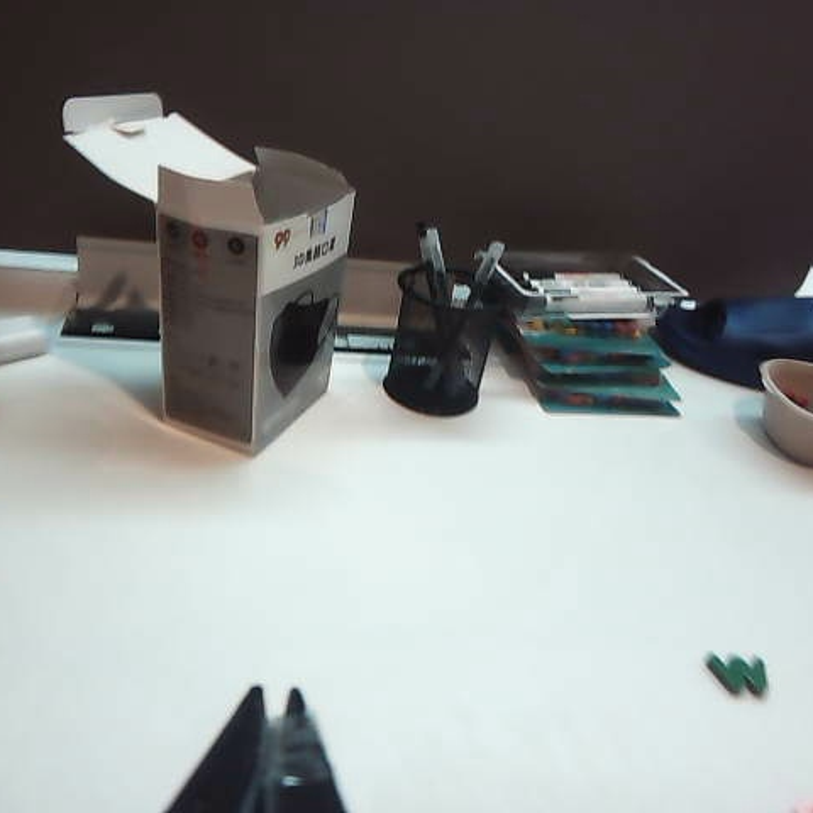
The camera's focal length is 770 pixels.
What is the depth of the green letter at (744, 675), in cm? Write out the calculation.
True size ≈ 3.0 cm
Endpoints: (712, 673), (766, 677)
Size in the image = √((766 - 712)² + (677 - 673)²) = 54 px
Depth = focal length · true size / size in the image = 770 · 3.0 / 54 = 42.8 cm
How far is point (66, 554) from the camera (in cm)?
44.6
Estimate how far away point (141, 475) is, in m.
0.52
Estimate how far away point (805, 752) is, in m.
0.39
